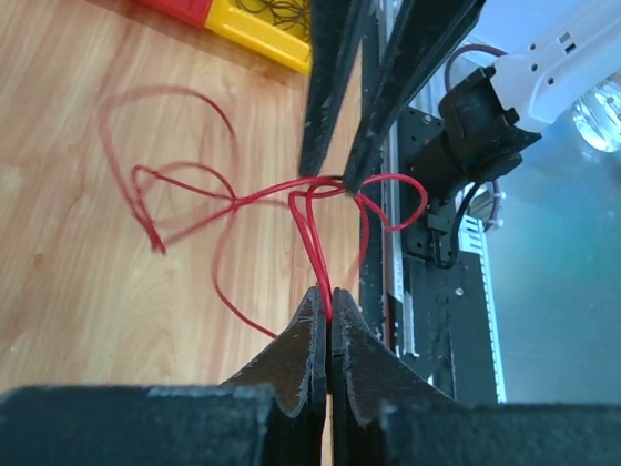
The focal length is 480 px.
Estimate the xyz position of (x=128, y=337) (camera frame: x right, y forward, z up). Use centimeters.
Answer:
(-13.0, 34.8, -7.5)

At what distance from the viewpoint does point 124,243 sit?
1.234 feet

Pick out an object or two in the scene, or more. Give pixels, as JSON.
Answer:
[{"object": "red cable", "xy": [189, 194]}]

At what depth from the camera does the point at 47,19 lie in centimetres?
43.0

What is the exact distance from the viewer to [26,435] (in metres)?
0.033

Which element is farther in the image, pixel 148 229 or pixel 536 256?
pixel 536 256

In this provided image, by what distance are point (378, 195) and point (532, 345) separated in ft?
0.775

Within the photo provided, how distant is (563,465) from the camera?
3.0cm

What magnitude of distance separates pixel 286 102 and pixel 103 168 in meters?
0.203

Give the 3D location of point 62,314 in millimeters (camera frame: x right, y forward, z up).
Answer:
(-171, 337, -56)

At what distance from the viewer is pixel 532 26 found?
2.346ft

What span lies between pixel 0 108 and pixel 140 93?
10.9cm

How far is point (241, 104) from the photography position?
48.4 centimetres

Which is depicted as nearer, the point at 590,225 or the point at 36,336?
the point at 36,336

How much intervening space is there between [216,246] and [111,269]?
8.4cm

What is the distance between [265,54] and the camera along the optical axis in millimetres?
492

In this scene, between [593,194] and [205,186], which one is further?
[593,194]

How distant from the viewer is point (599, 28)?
1.137 feet
